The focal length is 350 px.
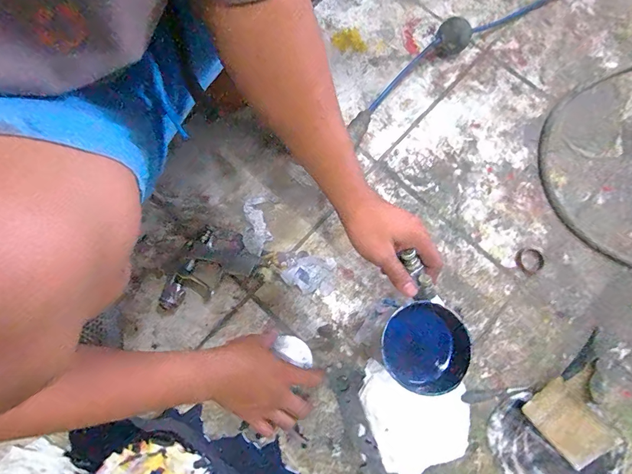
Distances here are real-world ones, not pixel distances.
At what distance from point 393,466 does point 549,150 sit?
0.56 metres

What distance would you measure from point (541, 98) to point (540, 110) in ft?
0.08

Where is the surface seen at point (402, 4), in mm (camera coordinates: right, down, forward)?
(163, -439, 661)

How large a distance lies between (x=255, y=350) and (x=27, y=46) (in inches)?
17.68

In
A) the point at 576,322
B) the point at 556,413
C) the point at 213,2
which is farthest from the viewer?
the point at 576,322

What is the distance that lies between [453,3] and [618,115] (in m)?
0.36

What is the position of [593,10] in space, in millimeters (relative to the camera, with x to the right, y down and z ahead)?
(523, -426, 659)

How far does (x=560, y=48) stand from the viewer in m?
0.64

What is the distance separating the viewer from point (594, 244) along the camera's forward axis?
1.843ft

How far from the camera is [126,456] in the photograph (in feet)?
1.61

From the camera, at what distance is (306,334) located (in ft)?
1.74

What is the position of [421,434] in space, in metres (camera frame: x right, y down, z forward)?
(0.152, 0.285, 0.505)

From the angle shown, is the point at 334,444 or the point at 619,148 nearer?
the point at 334,444

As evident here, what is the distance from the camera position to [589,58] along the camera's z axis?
25.13 inches

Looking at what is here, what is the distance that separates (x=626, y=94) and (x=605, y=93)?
40mm

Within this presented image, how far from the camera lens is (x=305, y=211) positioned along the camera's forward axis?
0.57 metres

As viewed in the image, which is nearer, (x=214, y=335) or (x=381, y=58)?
(x=214, y=335)

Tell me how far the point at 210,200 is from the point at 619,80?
74.5 cm

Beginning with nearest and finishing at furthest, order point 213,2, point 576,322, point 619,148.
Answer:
point 213,2
point 576,322
point 619,148

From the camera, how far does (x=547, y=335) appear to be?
0.52 metres

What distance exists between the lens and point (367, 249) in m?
0.38

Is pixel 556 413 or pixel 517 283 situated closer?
pixel 556 413

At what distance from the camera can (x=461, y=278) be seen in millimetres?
547
